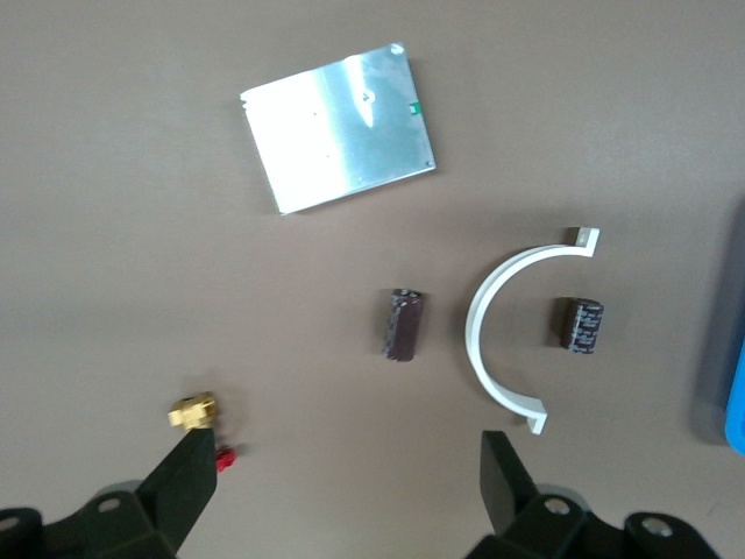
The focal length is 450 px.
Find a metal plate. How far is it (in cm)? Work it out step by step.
Location: (338, 128)
Edge pixels: (260, 153), (418, 104)
Size in pixels = sqrt((418 - 260)**2 + (153 - 104)**2) = 165 px
True size ~ 12.9 cm
Depth = focal length * true size / size in pixels = 450 * 12.9 / 165 = 35.2 cm
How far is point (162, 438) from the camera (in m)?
0.454
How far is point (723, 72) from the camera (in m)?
0.383
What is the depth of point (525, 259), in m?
0.393
